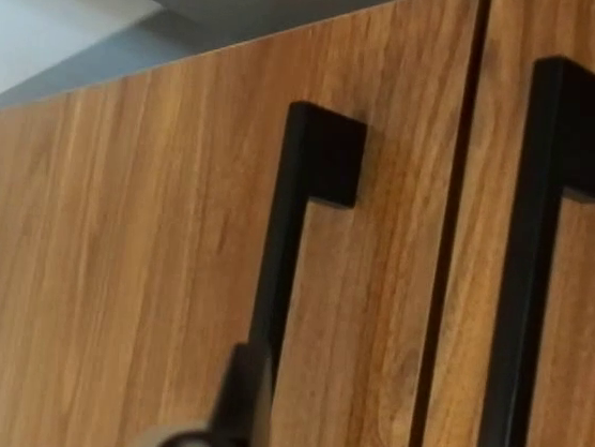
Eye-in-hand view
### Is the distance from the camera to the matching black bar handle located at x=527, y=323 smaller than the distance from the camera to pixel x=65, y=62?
Yes.

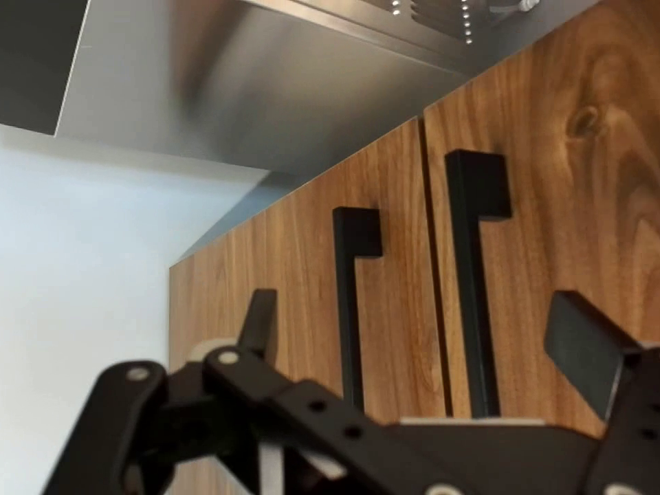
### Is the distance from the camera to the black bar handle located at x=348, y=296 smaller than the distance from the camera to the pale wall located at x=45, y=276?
Yes.

